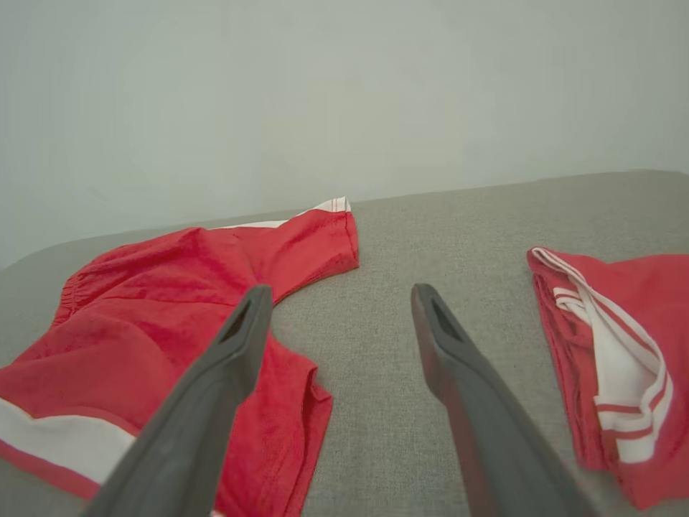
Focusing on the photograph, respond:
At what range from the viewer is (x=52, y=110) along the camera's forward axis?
2.079ft

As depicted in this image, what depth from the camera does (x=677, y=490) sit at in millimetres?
138

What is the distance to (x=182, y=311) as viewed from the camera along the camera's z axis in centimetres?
29.6

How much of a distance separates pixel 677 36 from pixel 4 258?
4.603ft

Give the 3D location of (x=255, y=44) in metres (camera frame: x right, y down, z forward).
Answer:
(-0.133, -0.322, 0.525)

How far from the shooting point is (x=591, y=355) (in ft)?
0.62

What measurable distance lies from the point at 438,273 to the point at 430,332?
0.22 meters

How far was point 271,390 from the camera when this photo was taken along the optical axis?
0.23 m

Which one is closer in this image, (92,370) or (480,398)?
(480,398)

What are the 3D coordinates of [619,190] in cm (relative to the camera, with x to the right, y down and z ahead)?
(30.8, -7.6, 38.1)

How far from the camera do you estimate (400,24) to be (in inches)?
19.10

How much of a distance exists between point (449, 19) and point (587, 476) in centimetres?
53.5

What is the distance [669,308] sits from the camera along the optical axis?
198 mm

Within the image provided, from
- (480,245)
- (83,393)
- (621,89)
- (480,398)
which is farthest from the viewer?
(621,89)

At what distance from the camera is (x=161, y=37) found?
0.54 m

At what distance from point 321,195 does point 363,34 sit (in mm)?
265

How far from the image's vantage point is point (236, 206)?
688 mm

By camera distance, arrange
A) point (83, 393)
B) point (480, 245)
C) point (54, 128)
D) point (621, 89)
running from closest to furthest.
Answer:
point (83, 393), point (480, 245), point (621, 89), point (54, 128)

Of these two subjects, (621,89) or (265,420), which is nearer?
(265,420)

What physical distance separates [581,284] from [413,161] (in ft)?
1.36

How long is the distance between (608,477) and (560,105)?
1.706ft

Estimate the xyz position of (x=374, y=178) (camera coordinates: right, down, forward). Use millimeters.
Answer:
(53, -140, 617)
